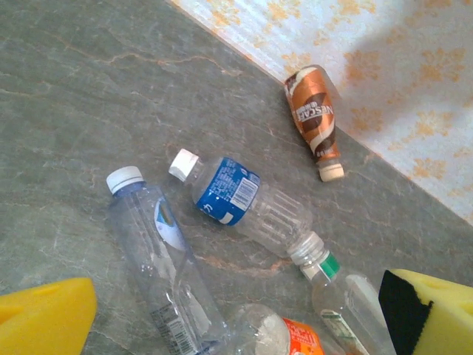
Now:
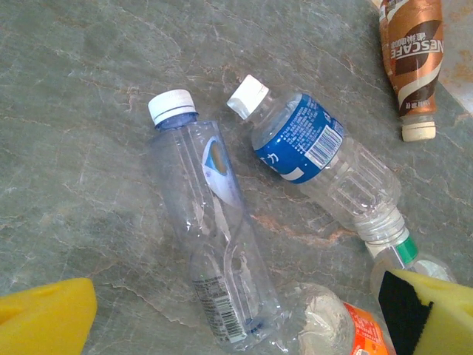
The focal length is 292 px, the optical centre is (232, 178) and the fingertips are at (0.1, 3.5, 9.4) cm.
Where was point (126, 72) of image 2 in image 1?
[89, 158]
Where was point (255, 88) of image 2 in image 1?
[187, 157]
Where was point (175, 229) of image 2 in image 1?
[135, 276]
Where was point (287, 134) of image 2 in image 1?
[214, 188]
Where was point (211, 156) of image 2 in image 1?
[161, 213]
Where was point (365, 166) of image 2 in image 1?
[280, 204]
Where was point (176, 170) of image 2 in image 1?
[133, 228]
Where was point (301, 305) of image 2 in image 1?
[243, 322]
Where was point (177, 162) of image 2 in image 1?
[133, 221]
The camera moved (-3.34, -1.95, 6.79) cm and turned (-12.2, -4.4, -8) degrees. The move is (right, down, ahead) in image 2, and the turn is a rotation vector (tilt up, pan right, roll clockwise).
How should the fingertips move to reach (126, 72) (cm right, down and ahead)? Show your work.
Match in image 1: (89, 158)
Lens distortion: small
Without the rotation = (89, 158) rotated by (12.2, 4.4, 8) degrees = (119, 77)
Disparity in x = 119 − 126 = -7 px, too small to triangulate
Estimated depth ≈ 23.3 cm
Right of the camera = (x − centre x) × depth ÷ focal length = (126 − 232) × 23.3 ÷ 292 = -8.5 cm
Down from the camera = (y − centre y) × depth ÷ focal length = (72 − 178) × 23.3 ÷ 292 = -8.5 cm
Offset = (right, down, depth) − fingertips = (-8.5, -8.5, 23.3) − (0.1, 3.5, 9.4) = (-8.6, -12.0, 13.9) cm
Is that point where the fingertips would close? no
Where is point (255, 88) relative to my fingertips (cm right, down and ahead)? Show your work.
Match in image 1: (187, 157)
Lens distortion: small
Without the rotation = (187, 157) rotated by (12.2, 4.4, 8) degrees = (216, 88)
Disparity in x = 216 − 255 = -39 px
Pixels from centre = 216 − 232 = -16 px
Depth = (focal length × move right − pixels from centre × move ahead) ÷ disparity = (292 × (-3.34) − (-16) × 6.79) ÷ (-39) = (-975.28 − (-108.64)) ÷ (-39) = -866.64 ÷ (-39) = 22.2 cm
Right of the camera = (x − centre x) × depth ÷ focal length = (255 − 232) × 22.2 ÷ 292 = 1.7 cm
Down from the camera = (y − centre y) × depth ÷ focal length = (88 − 178) × 22.2 ÷ 292 = -6.8 cm
Offset = (right, down, depth) − fingertips = (1.7, -6.8, 22.2) − (0.1, 3.5, 9.4) = (1.6, -10.3, 12.8) cm
Is that point where the fingertips would close? no
